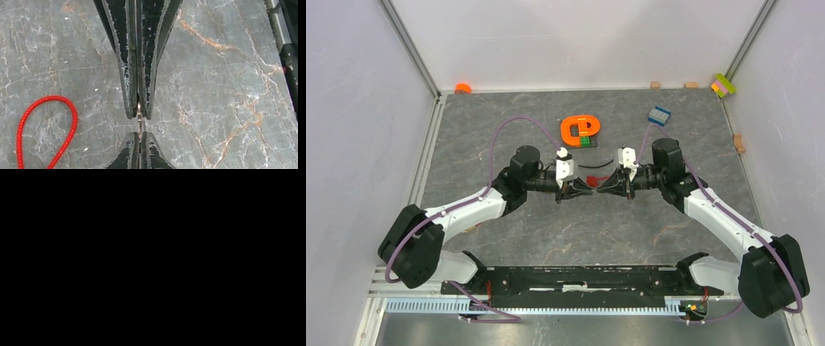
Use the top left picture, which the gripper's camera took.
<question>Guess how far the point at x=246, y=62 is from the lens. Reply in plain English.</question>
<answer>In this image, the depth of the point at x=246, y=62 is roughly 15.1 inches.</answer>
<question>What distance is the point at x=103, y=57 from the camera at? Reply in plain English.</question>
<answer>The depth of the point at x=103, y=57 is 15.5 inches.</answer>
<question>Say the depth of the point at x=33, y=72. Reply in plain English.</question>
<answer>In this image, the depth of the point at x=33, y=72 is roughly 15.1 inches.</answer>
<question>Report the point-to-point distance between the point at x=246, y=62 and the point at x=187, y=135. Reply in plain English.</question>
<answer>Going straight from the point at x=246, y=62 to the point at x=187, y=135 covers 4.7 inches.</answer>
